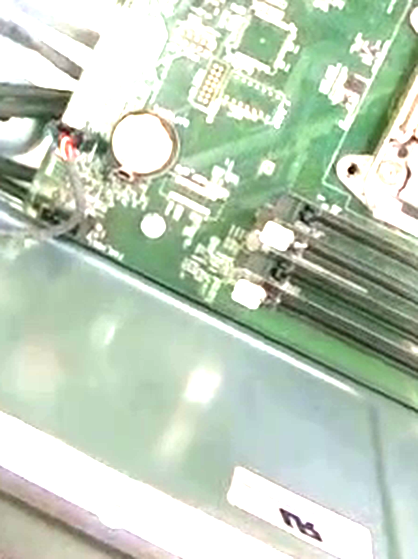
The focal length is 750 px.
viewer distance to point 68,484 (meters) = 0.111
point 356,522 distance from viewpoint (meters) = 0.156
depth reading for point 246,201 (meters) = 0.250
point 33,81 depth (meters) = 0.273
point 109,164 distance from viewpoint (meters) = 0.254
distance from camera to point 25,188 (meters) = 0.277
